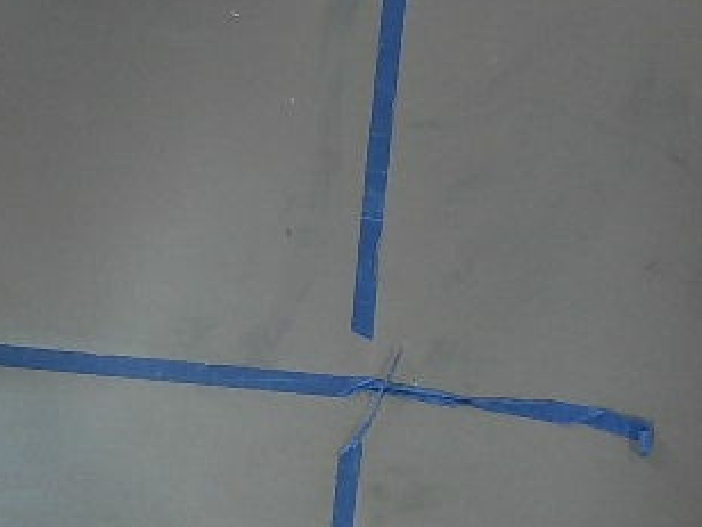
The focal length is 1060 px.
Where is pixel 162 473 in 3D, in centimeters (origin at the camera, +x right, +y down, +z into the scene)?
(-8.7, 9.7, 48.4)

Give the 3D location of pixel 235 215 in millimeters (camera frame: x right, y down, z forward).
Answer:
(-52, -21, 474)

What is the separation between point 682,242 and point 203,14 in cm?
23.4

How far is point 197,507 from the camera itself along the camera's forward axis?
48.6 centimetres

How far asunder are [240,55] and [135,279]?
0.110m

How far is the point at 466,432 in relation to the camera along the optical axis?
0.486m

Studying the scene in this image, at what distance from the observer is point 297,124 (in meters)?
0.472

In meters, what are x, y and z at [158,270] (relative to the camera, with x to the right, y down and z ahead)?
(-0.087, 0.003, 0.476)

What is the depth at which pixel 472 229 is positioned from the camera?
1.569ft

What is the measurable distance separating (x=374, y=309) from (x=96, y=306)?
0.126 meters

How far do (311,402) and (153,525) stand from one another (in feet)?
0.310

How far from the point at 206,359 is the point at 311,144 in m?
0.108

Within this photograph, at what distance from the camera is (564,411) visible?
487 millimetres

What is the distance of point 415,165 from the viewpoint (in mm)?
475

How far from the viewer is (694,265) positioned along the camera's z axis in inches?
19.00

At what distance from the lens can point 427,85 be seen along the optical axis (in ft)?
1.549

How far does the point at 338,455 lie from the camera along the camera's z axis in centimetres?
48.6

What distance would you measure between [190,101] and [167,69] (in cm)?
1.7
